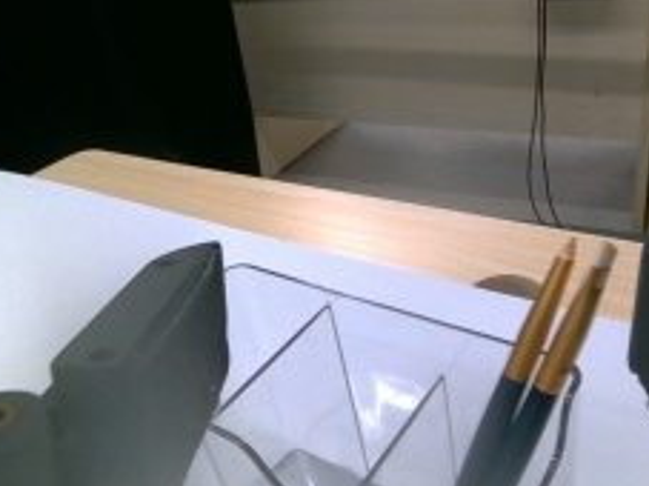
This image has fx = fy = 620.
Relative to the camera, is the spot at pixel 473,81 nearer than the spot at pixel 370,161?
Yep
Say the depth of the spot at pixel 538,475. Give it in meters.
About 0.16 m
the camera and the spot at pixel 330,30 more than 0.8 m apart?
Yep
